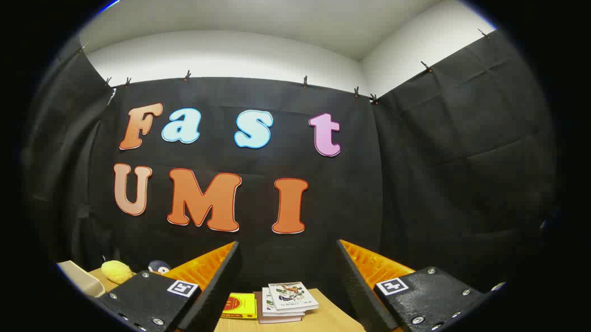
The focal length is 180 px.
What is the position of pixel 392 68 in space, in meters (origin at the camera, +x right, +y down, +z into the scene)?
(0.885, -1.008, 1.282)

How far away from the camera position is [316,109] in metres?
1.07

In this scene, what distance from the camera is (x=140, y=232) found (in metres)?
0.65

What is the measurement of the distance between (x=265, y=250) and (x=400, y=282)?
0.83 metres

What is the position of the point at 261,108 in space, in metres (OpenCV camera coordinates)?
(-0.194, -0.377, 0.997)

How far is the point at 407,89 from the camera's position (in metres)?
0.86

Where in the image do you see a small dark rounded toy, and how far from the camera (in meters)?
(159, 266), 0.453 meters

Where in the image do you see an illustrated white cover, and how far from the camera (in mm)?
(287, 301), 482 mm

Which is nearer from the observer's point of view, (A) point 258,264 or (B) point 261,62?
(A) point 258,264

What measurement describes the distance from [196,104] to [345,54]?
5.987ft

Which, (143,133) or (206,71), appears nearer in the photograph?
(143,133)

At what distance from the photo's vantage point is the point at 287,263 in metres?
0.77

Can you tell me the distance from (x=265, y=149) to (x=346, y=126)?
52.7 centimetres

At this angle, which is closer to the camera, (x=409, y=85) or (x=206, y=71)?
(x=409, y=85)

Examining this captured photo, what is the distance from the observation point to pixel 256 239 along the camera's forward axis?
0.78 metres

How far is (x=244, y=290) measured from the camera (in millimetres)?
681

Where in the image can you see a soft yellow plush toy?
(117, 271)

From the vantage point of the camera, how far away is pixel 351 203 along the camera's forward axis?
3.091 ft

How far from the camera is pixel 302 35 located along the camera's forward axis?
1.57 m

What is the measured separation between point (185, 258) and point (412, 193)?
120.9 centimetres
